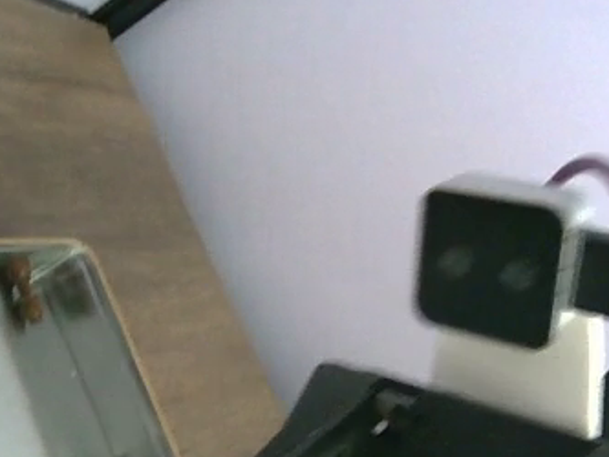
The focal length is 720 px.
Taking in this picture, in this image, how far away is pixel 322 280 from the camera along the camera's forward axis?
2.546 feet

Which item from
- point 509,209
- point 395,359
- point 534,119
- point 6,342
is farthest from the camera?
point 395,359

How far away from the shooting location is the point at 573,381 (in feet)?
0.622

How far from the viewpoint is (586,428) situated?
0.189 m

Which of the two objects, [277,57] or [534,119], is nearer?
[534,119]

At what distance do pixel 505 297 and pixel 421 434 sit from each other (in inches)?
1.79

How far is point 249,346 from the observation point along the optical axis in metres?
0.749

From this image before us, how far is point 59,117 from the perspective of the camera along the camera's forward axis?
65.7 centimetres

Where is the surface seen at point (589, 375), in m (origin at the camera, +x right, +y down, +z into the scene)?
(0.077, 0.040, 0.189)

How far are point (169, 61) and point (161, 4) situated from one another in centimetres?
6.7

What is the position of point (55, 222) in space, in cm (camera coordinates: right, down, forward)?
(-19.9, -0.5, 58.4)

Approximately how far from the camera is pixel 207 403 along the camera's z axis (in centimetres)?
63.8

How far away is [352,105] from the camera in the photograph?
0.767 meters

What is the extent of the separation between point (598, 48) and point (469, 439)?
1.933 ft

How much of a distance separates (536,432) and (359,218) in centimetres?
58.3

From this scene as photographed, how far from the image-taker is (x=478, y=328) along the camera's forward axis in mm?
185

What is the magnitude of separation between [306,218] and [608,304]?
23.93 inches

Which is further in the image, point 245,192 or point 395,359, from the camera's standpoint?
point 245,192

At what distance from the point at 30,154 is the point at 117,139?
0.451 feet

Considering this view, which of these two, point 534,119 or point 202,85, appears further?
point 202,85

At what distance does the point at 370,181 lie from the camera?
75.9 centimetres

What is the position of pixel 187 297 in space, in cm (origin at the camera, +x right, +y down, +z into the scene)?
(-11.2, 6.6, 69.4)

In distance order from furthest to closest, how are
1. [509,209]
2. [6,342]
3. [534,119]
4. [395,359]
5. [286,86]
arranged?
[286,86] → [395,359] → [534,119] → [6,342] → [509,209]
